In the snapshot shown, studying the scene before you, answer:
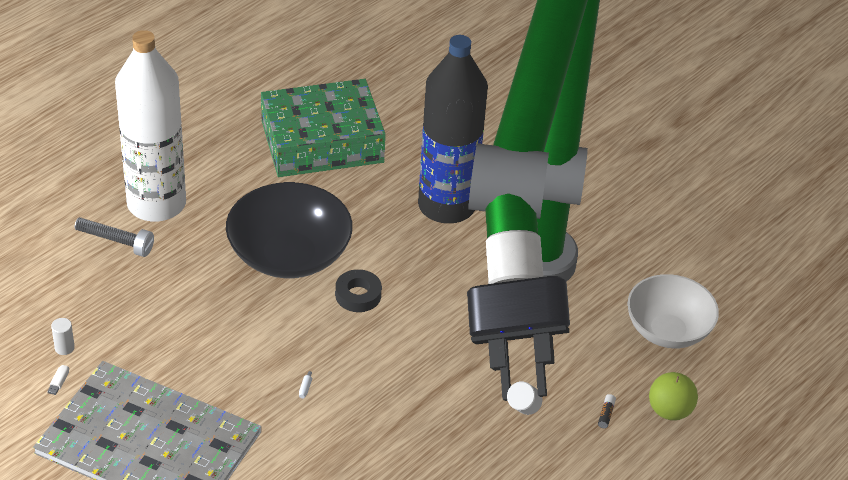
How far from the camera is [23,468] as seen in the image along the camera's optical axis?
2.277m

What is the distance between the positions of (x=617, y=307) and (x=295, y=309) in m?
0.459

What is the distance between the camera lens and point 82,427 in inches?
91.00

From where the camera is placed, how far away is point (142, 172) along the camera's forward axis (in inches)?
99.75

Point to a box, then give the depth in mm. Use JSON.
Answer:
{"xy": [322, 127], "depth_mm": 2675}

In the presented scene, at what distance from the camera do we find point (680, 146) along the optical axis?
109.33 inches

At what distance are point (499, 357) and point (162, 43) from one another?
1085mm

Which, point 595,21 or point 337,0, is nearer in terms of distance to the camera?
point 595,21

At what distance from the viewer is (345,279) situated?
8.246 ft

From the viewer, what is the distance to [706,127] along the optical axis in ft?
9.226

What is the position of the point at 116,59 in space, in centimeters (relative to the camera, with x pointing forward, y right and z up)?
(285.7, -49.7, 29.2)

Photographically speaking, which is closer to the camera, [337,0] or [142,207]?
[142,207]

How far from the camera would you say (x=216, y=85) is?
111.19 inches

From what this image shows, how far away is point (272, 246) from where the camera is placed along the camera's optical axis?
2.573 m

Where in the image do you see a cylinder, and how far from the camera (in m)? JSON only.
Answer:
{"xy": [63, 336], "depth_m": 2.386}

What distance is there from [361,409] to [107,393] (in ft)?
1.112

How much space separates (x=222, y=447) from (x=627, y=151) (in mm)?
847

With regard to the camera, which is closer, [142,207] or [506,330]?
[506,330]

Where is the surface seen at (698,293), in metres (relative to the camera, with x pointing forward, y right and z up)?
(2.508, 0.390, -0.076)
